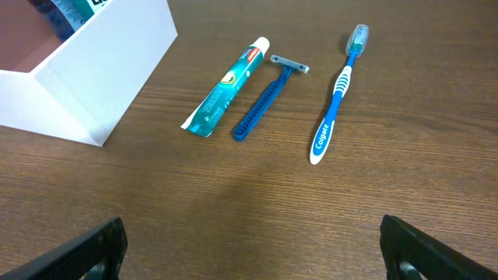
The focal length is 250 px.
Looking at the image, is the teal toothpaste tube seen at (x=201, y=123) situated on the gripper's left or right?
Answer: left
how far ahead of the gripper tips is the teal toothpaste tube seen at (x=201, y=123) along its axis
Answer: 0.159 metres
